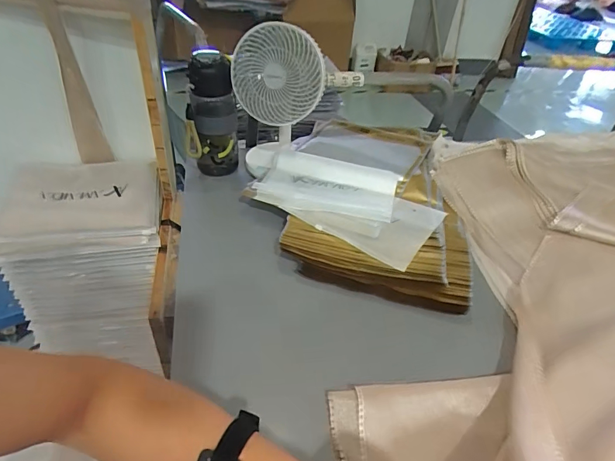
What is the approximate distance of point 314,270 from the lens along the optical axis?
22.80 inches

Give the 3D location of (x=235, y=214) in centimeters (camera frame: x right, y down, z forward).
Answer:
(-12.9, -2.8, 71.5)

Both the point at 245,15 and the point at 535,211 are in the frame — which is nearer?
the point at 535,211

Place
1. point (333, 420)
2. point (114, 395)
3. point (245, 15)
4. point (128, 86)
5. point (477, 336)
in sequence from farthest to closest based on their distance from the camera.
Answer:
point (245, 15), point (128, 86), point (477, 336), point (333, 420), point (114, 395)

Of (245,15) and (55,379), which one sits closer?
(55,379)

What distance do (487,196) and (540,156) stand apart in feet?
0.623

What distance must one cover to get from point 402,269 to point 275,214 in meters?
0.241

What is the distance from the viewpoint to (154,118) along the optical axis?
24.26 inches

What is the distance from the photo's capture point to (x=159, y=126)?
2.042ft

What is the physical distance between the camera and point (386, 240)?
60.6 cm

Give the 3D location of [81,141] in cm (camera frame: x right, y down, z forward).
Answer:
(-37.3, -14.6, 66.0)

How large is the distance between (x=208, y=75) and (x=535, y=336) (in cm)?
61.2

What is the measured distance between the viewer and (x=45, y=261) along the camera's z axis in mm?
594

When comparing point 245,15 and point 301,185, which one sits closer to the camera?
point 301,185

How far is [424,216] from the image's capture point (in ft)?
2.149

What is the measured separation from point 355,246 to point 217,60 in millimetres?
395

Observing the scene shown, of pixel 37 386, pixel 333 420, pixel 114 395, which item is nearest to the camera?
pixel 37 386

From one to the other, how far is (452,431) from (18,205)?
65.0 centimetres

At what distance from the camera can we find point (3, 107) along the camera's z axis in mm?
614

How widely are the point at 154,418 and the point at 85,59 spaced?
1.723ft

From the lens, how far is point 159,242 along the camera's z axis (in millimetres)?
612

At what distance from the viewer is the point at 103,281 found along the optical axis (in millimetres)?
642

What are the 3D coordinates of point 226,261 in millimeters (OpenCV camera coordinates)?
(-135, 52, 668)
